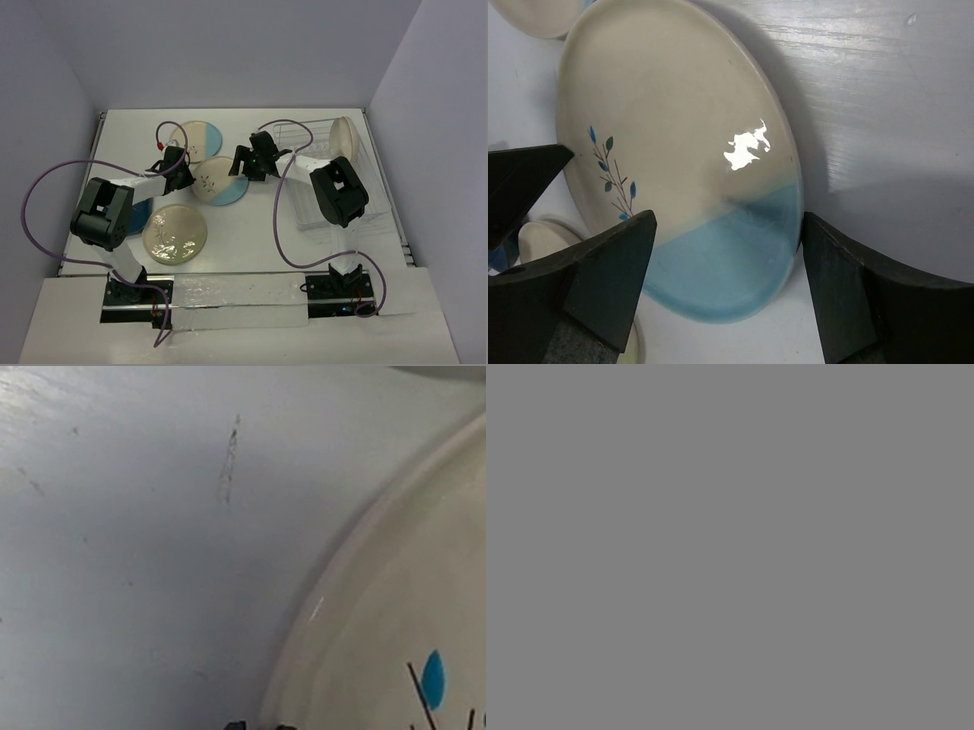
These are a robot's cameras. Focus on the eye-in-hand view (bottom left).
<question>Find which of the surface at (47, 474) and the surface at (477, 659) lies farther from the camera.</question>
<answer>The surface at (477, 659)</answer>
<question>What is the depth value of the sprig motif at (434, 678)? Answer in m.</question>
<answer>Around 0.16 metres</answer>
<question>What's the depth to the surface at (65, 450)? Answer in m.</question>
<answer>Around 0.14 metres</answer>
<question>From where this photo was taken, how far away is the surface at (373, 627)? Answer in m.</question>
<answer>Around 0.15 metres</answer>
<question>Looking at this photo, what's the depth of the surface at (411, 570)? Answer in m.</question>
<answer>Around 0.15 metres</answer>
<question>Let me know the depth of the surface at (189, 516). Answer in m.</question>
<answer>Around 0.14 metres</answer>
